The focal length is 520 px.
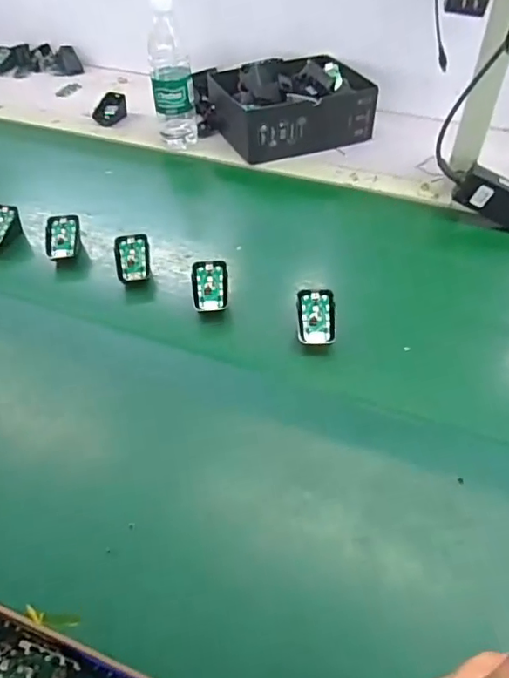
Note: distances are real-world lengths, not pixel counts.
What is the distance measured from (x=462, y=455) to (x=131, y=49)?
1073mm

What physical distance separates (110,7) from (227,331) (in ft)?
2.79

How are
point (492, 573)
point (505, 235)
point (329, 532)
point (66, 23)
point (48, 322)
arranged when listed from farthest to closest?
point (66, 23) → point (505, 235) → point (48, 322) → point (329, 532) → point (492, 573)

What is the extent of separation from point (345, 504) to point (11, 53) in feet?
4.04

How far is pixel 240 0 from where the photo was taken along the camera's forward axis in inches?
39.10

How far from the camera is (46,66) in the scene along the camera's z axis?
3.853ft

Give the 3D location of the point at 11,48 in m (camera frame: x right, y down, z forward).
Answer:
(-0.548, -0.656, 1.184)

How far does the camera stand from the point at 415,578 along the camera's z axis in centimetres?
44.8

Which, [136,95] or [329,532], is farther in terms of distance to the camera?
[136,95]

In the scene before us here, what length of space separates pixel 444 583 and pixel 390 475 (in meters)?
0.10

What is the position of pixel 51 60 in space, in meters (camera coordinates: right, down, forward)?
(-0.454, -0.624, 1.176)

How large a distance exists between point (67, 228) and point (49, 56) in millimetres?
691

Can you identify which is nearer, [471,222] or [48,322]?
[48,322]

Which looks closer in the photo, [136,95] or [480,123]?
[480,123]

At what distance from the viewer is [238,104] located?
2.747 feet

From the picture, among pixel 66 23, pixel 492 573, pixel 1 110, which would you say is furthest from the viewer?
pixel 66 23

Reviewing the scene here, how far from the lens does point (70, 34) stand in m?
1.17

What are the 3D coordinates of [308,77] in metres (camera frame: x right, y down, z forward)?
(0.094, -0.460, 0.925)

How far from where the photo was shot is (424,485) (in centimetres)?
48.7

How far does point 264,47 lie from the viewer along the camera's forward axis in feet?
3.38

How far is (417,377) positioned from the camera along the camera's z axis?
2.698 feet

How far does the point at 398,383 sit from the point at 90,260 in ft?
1.64

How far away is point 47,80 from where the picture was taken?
1.14 m
